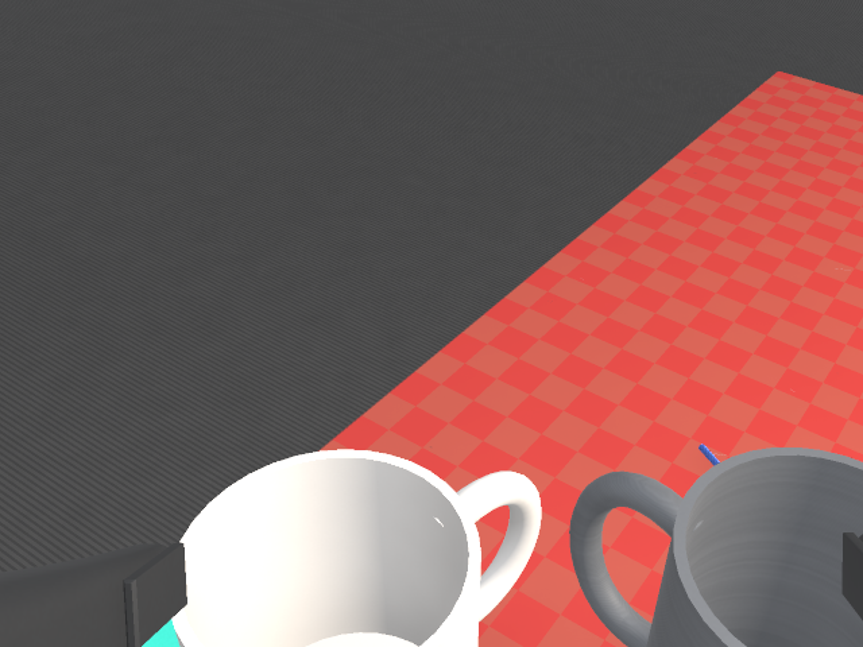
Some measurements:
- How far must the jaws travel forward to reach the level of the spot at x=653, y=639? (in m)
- 0.100 m
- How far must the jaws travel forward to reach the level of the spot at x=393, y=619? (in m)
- 0.154 m
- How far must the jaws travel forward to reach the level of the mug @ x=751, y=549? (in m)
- 0.132 m
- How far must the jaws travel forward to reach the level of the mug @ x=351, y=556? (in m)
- 0.138 m
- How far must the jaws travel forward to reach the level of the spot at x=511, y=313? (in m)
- 0.317 m
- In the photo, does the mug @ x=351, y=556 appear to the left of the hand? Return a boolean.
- true
